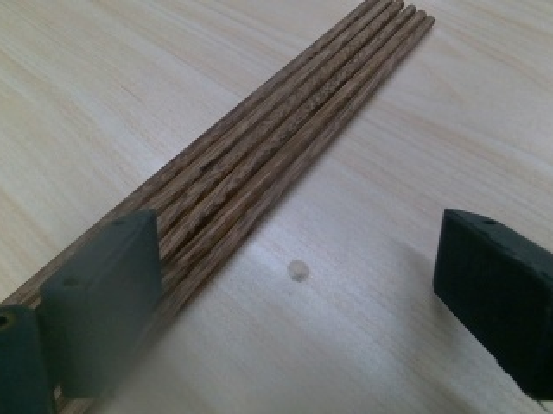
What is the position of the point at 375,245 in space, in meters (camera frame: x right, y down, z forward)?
(0.030, 0.012, 0.114)

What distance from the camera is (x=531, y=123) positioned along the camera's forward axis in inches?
5.24

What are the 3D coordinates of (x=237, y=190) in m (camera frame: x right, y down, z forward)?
(-0.012, -0.005, 0.119)

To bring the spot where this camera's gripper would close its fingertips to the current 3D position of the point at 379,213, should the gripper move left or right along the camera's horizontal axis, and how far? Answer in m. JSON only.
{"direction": "right", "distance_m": 0.027}

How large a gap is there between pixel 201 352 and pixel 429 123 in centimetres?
10.7

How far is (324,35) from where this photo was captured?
15.1cm

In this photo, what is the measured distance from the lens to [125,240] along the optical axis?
0.075 metres

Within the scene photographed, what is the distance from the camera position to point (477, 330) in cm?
7.9

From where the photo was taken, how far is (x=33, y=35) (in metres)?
0.162

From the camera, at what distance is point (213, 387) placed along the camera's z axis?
0.097m

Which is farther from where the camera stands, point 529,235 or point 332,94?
point 332,94

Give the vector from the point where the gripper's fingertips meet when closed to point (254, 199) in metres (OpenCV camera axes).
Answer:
(-0.012, -0.011, 0.007)

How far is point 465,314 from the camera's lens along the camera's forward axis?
83 mm

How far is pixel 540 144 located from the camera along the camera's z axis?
0.129 metres

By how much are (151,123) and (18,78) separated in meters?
0.066

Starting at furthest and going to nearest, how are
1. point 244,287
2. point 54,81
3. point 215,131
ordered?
point 54,81, point 215,131, point 244,287

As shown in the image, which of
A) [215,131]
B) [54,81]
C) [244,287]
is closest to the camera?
[244,287]

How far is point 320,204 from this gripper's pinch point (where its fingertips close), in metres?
0.015

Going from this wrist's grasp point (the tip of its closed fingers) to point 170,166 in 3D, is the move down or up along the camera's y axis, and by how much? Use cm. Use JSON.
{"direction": "up", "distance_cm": 2.2}

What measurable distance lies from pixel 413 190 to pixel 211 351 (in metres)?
0.079

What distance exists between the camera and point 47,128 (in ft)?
0.451

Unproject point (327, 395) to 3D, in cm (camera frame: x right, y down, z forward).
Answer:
(1.3, 4.8, 9.5)

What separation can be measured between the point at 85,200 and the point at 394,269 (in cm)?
10.1

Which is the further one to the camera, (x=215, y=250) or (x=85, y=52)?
(x=85, y=52)

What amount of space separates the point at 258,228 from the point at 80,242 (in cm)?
5.4

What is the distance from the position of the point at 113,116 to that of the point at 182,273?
0.232 feet

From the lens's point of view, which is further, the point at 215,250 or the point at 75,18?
the point at 75,18
